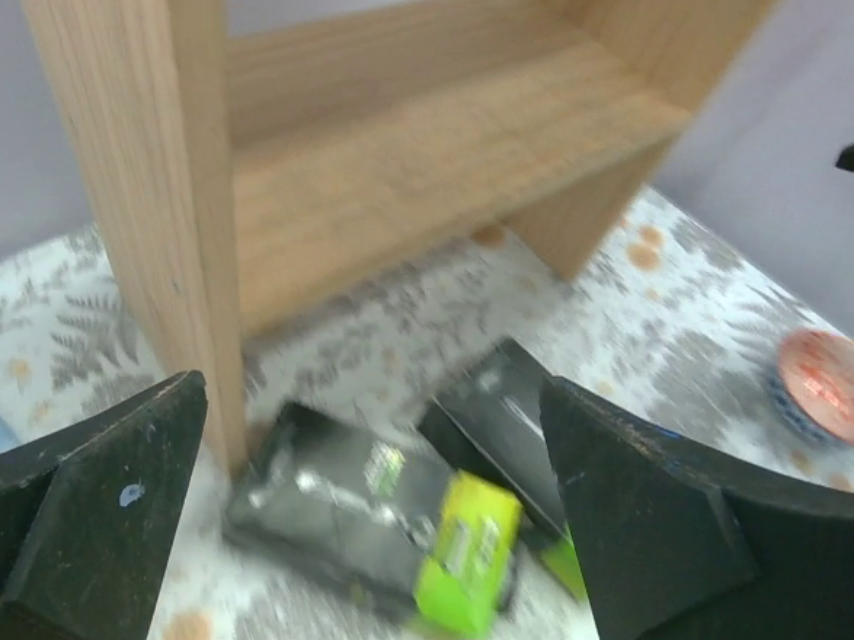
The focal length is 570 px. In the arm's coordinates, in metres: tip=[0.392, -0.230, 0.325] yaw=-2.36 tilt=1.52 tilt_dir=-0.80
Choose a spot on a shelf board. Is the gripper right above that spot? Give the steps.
Shelf board: pixel (399, 127)
Going straight down, the gripper lands at: (298, 605)
Offset right in the picture ≈ 0.027 m
Offset up in the picture ≈ 0.228 m
Picture right, in the arm's axes = (cos(yaw), sin(yaw)) = (cos(-2.36), sin(-2.36)) = (-0.710, -0.704)
Picture up, in the arm's axes = (-sin(yaw), cos(yaw)) = (0.704, -0.710)
Move = offset right × picture right + offset up × picture up = 0.027 × (-0.710, -0.704) + 0.228 × (0.704, -0.710) = (0.141, -0.181) m
Target = tip + move = (0.392, -0.230) + (0.141, -0.181) = (0.533, -0.411) m
Distance to move = √(0.141² + (-0.181)²) = 0.229 m
Lined up (within 0.02 m)? 0.229 ≥ 0.02, so no
